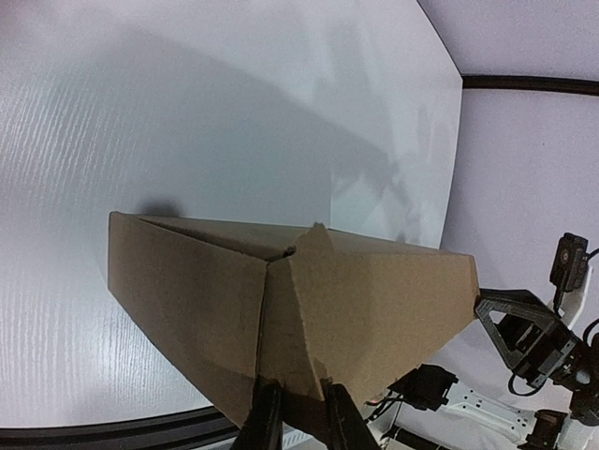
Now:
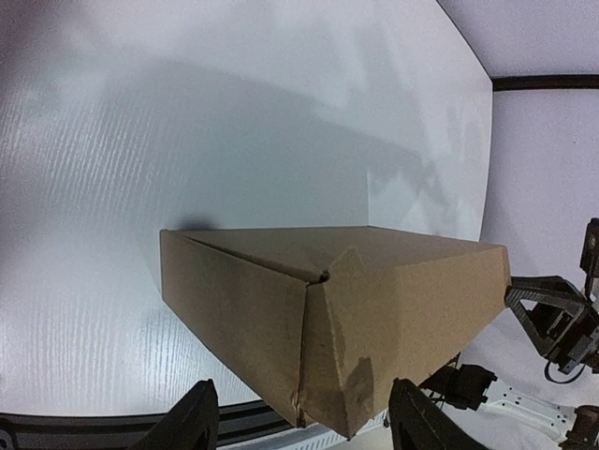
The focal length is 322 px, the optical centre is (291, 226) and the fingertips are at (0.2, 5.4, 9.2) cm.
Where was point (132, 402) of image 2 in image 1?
[78, 411]
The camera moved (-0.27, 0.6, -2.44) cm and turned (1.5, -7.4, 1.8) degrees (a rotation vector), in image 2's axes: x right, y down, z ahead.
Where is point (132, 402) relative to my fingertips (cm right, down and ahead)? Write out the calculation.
Same point in image 1: (78, 411)
Lens distortion: too large to triangulate
Estimated depth ≈ 23.9 cm
Right of the camera ≈ -14.5 cm
Down from the camera ≈ 16.1 cm
From the fingertips = (right, down, depth) − fingertips = (-14.5, 16.1, 23.9) − (0.2, 5.4, 9.2) = (-14.7, 10.7, 14.7) cm
Is that point where the fingertips would close? no
